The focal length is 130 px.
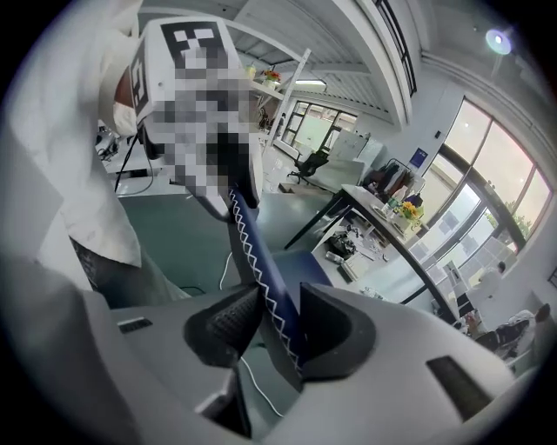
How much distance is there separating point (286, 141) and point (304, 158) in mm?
3641

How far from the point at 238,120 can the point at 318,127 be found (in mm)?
5659

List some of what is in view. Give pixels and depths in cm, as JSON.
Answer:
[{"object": "table", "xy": [382, 223], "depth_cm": 58.8}, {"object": "backrest", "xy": [253, 247], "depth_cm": 10.9}]

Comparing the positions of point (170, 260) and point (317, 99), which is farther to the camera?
point (317, 99)

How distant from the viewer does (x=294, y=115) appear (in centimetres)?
524.7

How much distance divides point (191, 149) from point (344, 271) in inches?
60.98

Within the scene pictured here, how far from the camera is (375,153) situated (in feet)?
8.554

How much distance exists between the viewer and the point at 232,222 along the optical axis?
14.1 cm

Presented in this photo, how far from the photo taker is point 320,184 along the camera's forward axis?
365.9cm

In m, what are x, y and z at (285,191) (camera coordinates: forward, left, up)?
(2.556, -0.073, 0.530)

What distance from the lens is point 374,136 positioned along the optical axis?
110.33 inches

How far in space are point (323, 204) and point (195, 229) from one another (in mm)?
2055

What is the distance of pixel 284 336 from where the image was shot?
8.2 cm

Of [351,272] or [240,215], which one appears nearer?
[240,215]

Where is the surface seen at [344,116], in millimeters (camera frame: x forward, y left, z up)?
(3539, -2148, 3506)

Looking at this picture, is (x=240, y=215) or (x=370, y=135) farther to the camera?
(x=370, y=135)

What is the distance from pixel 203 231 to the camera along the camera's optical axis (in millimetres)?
993

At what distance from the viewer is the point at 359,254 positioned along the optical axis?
143.0 cm
